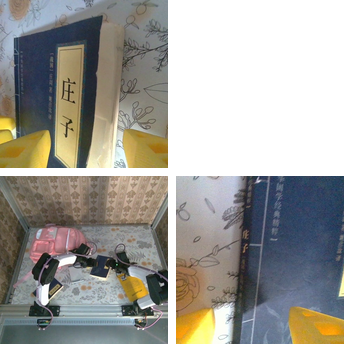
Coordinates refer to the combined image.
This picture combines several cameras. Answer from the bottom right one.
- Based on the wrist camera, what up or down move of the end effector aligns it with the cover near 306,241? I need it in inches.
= 1.4 up
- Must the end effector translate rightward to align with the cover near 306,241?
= Yep.
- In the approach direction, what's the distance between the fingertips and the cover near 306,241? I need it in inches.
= 1.2
